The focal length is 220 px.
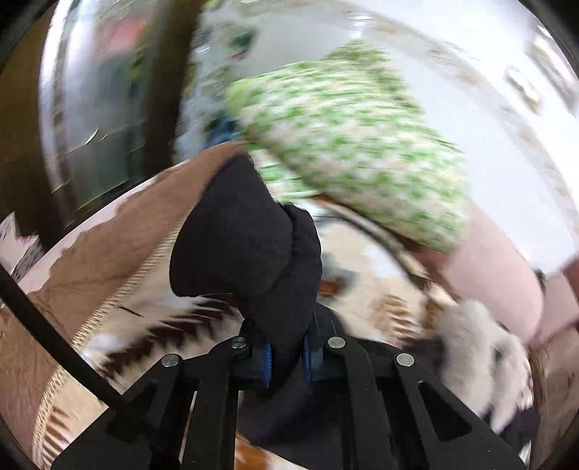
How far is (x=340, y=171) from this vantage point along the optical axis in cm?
36.5

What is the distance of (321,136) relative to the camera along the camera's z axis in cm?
34.9

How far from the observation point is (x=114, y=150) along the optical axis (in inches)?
19.78

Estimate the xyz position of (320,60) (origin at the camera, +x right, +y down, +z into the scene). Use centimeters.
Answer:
(7.7, -43.4, 39.8)

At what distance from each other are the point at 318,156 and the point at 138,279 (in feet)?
1.102

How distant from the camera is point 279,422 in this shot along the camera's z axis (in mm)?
133

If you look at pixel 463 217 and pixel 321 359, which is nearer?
pixel 321 359

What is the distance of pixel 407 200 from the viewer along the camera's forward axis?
33.6cm

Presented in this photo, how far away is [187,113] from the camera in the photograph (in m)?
0.553

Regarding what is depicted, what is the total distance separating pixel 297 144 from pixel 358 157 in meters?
0.110

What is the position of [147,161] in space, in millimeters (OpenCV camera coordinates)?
(-510, -288, 651)

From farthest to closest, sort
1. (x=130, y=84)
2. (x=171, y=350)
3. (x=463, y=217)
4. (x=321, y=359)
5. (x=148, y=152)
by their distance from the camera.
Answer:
(x=148, y=152) → (x=130, y=84) → (x=463, y=217) → (x=171, y=350) → (x=321, y=359)

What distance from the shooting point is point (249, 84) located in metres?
0.365

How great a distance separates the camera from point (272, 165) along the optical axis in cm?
41.8

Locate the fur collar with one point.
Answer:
(478, 358)

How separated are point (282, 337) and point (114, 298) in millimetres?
225

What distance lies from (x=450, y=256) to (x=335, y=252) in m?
0.309

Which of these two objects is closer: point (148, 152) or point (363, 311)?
point (363, 311)
